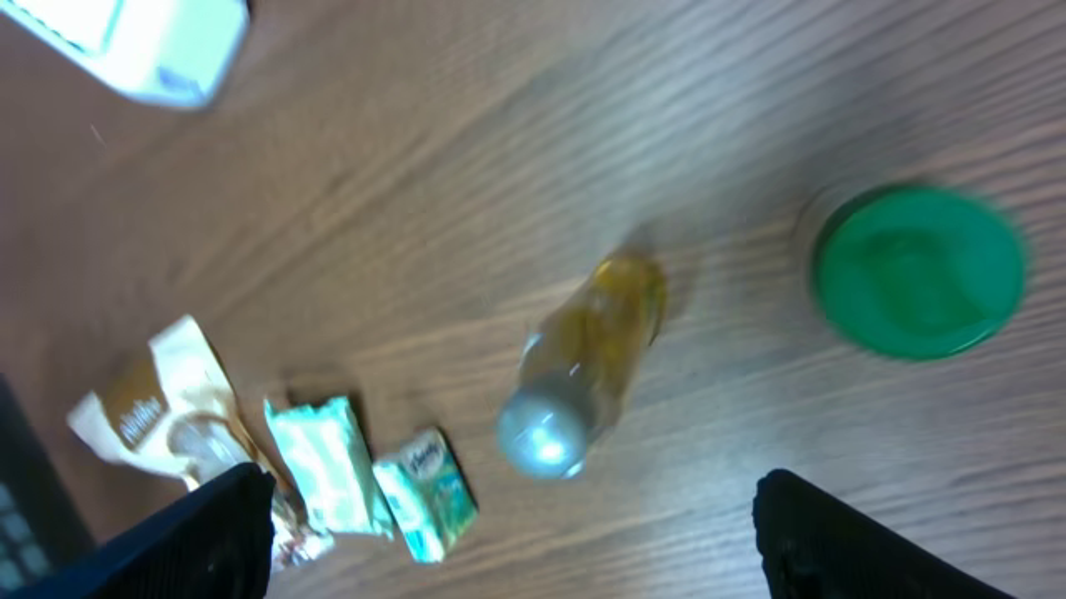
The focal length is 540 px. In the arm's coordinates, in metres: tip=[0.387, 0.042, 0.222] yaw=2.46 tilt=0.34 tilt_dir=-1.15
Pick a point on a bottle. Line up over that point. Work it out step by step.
Bottle: pixel (587, 346)
Where the gripper would land: (654, 252)
Error right in the picture ≈ -0.012 m
Error up in the picture ≈ -0.014 m
Picture right, in the arm's axes = (cos(yaw), sin(yaw)) = (cos(2.46), sin(2.46)) = (-0.777, 0.630)
Picture up, in the arm's axes = (-sin(yaw), cos(yaw)) = (-0.630, -0.777)
Move = error right × picture right + error up × picture up = -0.012 × (-0.777, 0.630) + (-0.014) × (-0.630, -0.777) = (0.018, 0.003) m
Goal = tip + move = (0.387, 0.042) + (0.018, 0.003) = (0.405, 0.045) m
Distance to move = √(0.018² + 0.003²) = 0.018 m
Lined up to begin with (within 0.02 m)? 0.018 < 0.02, so yes
